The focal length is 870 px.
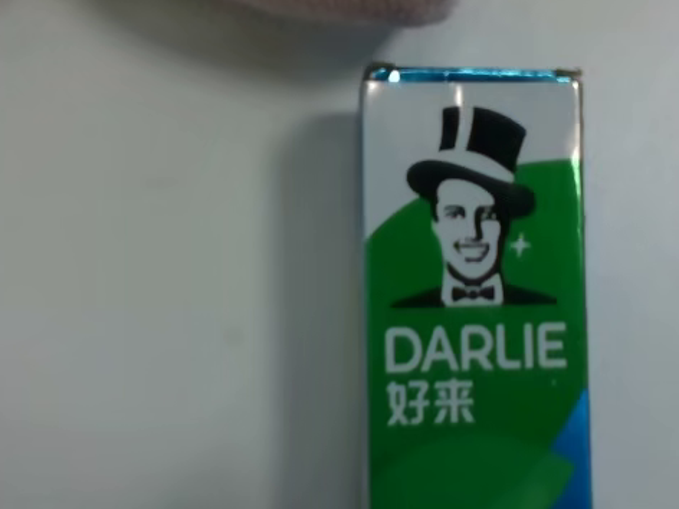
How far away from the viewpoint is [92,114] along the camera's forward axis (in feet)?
0.852

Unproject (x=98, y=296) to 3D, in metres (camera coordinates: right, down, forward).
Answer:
(-0.070, 0.012, 0.257)

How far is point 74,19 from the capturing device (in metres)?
0.261

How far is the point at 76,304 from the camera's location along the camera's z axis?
0.843ft

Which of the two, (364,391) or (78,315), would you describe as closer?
(364,391)

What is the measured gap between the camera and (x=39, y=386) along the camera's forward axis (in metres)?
0.256

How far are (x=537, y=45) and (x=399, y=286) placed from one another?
0.323 feet

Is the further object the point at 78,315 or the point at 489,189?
the point at 78,315

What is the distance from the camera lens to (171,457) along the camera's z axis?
255 mm

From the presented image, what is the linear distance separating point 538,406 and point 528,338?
1.7 centimetres

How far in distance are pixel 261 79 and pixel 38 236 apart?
0.258 ft

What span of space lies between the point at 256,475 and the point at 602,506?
0.337ft

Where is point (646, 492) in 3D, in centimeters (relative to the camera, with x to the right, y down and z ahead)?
(9.1, 7.1, 25.5)

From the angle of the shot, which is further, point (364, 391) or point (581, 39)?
point (581, 39)

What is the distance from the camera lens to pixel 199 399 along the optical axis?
256 mm

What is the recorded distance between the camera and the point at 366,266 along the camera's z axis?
209 mm

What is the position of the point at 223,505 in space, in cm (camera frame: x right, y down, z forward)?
(-3.4, 7.3, 25.4)

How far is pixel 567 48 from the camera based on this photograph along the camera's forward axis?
261mm

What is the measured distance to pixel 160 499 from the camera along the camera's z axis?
0.254m

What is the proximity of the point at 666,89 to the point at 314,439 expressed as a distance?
0.148 m

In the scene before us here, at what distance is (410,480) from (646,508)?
0.301 feet
